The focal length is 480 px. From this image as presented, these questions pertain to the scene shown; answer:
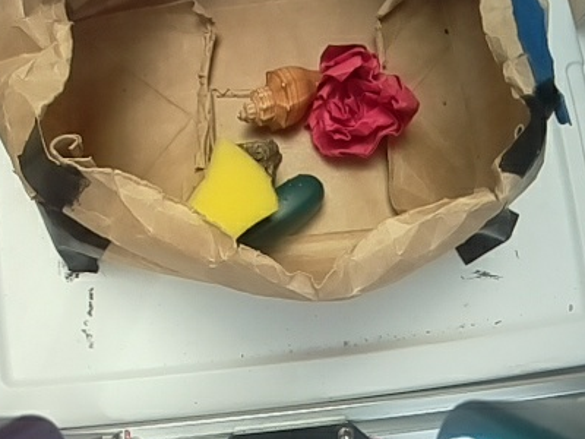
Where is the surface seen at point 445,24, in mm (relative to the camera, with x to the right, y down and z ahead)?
(96, -122, 320)

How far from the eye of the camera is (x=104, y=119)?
293 millimetres

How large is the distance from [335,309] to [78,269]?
15.5cm

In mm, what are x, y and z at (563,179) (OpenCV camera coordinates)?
(168, -25, 314)

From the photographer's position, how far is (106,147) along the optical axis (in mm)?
290

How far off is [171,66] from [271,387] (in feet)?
0.67

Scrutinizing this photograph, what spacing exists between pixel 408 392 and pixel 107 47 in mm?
279

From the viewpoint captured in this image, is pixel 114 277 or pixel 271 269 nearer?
pixel 271 269

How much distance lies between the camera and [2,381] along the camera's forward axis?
10.27 inches

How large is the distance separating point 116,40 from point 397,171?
0.19 meters

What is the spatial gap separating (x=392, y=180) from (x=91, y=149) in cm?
18.1

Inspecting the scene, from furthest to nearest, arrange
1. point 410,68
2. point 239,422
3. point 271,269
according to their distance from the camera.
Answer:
1. point 410,68
2. point 239,422
3. point 271,269

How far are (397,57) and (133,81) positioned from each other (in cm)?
16.2

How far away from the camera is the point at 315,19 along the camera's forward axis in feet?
1.04

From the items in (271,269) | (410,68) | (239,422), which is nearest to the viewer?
(271,269)

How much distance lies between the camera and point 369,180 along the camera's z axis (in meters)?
0.30

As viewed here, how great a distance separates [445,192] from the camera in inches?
11.59

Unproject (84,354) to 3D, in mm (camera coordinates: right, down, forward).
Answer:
(-123, 79, 268)

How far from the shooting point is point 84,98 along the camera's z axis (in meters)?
0.29

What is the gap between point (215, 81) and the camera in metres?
0.30

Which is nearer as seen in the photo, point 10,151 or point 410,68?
point 10,151

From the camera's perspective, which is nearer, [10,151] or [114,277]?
[10,151]

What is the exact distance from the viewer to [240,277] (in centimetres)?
16.8
